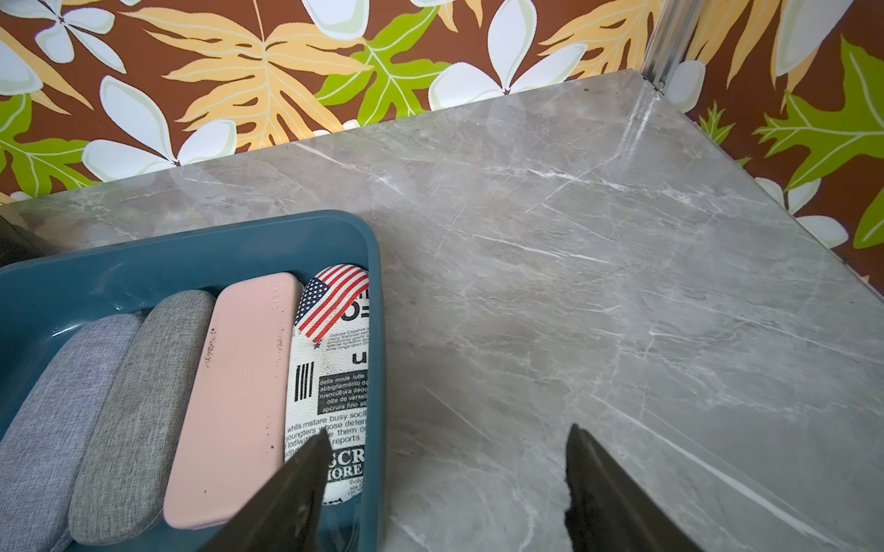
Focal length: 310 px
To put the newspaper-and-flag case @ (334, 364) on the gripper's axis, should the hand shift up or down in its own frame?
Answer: Down.
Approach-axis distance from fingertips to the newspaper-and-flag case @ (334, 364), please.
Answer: About 10.5 centimetres.
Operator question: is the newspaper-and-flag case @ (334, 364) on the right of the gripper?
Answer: no
